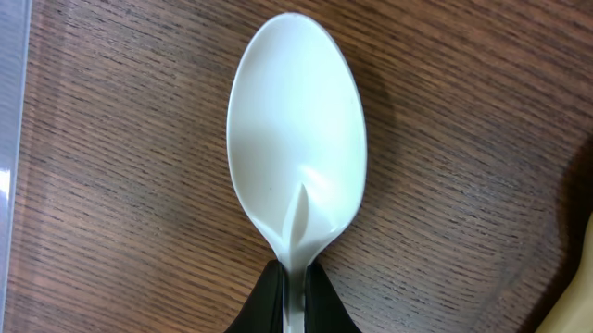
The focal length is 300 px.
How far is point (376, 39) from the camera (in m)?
0.079
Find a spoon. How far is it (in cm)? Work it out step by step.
Pixel: (295, 120)
Edge pixels: (231, 172), (365, 172)
Size in the image = 365 - 231 = 134 px
Actual size ≈ 3.7 cm
Depth = focal length · actual size / size in the image = 300 · 3.7 / 134 = 8.3 cm
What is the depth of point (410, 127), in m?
0.084
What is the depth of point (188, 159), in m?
0.091
